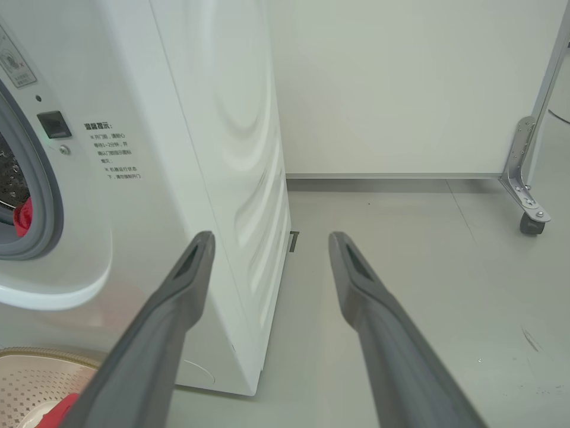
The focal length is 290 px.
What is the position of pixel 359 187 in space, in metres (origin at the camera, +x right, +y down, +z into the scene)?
(0.224, -0.083, 0.935)

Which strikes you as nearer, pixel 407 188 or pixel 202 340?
pixel 202 340

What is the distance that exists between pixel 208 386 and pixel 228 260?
9.75 inches

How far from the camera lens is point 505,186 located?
795 millimetres

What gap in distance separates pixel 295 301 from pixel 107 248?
0.42 metres

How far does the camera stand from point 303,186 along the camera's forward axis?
0.97 meters

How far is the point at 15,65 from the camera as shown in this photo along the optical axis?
0.19 meters

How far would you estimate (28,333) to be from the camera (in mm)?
411

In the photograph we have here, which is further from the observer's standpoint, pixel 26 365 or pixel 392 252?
pixel 392 252

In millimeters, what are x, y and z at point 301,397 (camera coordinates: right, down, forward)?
(26, 293, 448)

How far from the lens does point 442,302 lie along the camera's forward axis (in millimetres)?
577

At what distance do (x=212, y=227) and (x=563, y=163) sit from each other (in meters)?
1.14

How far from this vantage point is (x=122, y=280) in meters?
0.29

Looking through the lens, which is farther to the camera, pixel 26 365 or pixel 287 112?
pixel 287 112

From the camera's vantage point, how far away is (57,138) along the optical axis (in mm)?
219

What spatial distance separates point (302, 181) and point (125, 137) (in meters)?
0.83

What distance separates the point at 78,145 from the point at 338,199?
2.448 feet

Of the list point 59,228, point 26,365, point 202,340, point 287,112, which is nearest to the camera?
point 59,228

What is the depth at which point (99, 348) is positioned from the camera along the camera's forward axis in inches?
15.71

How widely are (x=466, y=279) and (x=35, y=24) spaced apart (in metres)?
0.73

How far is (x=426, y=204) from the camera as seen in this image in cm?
83.3

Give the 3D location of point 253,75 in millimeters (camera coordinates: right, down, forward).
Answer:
(-49, -201, 432)

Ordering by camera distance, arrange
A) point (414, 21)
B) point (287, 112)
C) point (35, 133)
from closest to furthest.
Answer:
point (35, 133)
point (414, 21)
point (287, 112)
